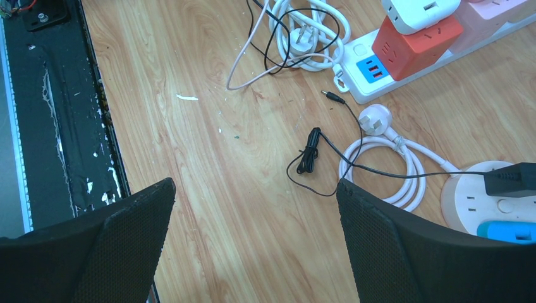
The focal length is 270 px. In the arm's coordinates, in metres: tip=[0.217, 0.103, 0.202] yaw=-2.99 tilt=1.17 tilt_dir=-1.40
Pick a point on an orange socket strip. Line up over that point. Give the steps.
Orange socket strip: pixel (408, 53)
Spot straight below the gripper: (265, 213)
Offset right in the image ≈ 0.155 m
Offset up in the image ≈ 0.160 m
Image right, in the arm's axes = (cos(yaw), sin(yaw)) = (cos(-2.99), sin(-2.99)) = (-0.989, -0.151)
Image up, in the arm's axes = (-sin(yaw), cos(yaw)) = (0.151, -0.989)
Move = offset right × image right + offset up × image up = 0.155 × (-0.989, -0.151) + 0.160 × (0.151, -0.989) = (-0.129, -0.182) m
New position = tip + move = (0.217, 0.103) + (-0.129, -0.182) = (0.088, -0.079) m
Distance to move = √((-0.129)² + (-0.182)²) = 0.223 m
Already lined up (within 0.02 m)? 0.223 ≥ 0.02, so no
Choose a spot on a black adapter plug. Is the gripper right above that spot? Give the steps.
Black adapter plug: pixel (509, 181)
Spot straight below the gripper: (265, 213)
Offset right in the image ≈ 0.237 m
Offset up in the image ≈ 0.024 m
Image right, in the arm's axes = (cos(yaw), sin(yaw)) = (cos(-2.99), sin(-2.99)) = (-0.989, -0.151)
Image up, in the arm's axes = (-sin(yaw), cos(yaw)) = (0.151, -0.989)
Move = offset right × image right + offset up × image up = 0.237 × (-0.989, -0.151) + 0.024 × (0.151, -0.989) = (-0.231, -0.060) m
New position = tip + move = (0.217, 0.103) + (-0.231, -0.060) = (-0.014, 0.043) m
Distance to move = √((-0.231)² + (-0.060)²) = 0.239 m
Lined up (within 0.02 m)? 0.239 ≥ 0.02, so no
